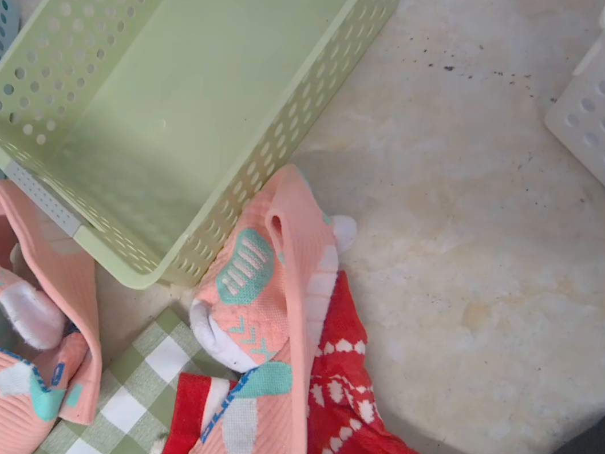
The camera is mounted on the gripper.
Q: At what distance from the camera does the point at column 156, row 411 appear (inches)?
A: Approximately 9.8 in
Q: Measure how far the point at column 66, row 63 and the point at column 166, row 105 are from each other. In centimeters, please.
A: Approximately 8.4 cm
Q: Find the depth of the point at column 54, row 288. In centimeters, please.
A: Approximately 22.8 cm
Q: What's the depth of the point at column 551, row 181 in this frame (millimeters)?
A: Approximately 291 mm
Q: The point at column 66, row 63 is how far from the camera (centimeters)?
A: Approximately 28.7 cm
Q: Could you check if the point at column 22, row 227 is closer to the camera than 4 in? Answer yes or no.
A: No
